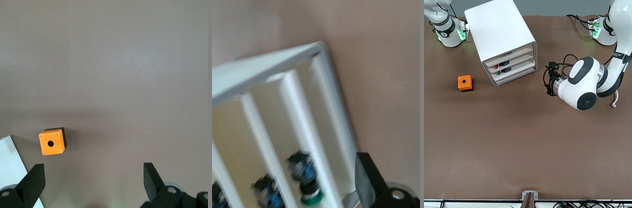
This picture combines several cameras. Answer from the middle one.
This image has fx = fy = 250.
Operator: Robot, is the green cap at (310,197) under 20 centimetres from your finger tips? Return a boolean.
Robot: False
